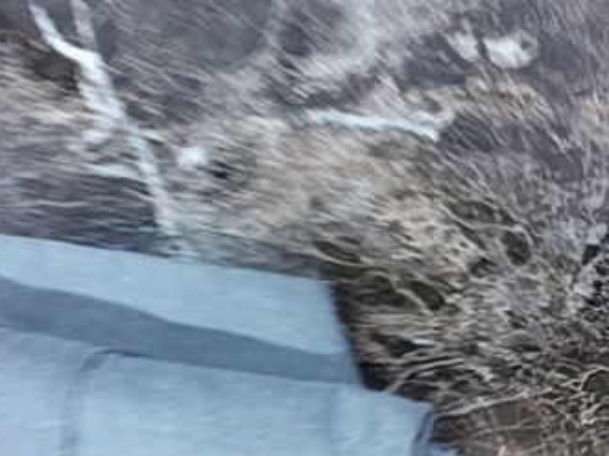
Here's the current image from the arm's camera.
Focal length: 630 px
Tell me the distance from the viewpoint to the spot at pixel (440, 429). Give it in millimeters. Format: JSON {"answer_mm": 170}
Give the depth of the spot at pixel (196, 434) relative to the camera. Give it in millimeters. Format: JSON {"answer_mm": 158}
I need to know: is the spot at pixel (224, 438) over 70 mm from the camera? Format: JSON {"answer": true}
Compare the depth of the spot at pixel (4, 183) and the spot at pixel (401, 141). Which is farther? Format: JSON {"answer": "spot at pixel (4, 183)"}
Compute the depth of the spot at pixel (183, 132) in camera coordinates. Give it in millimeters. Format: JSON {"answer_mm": 212}
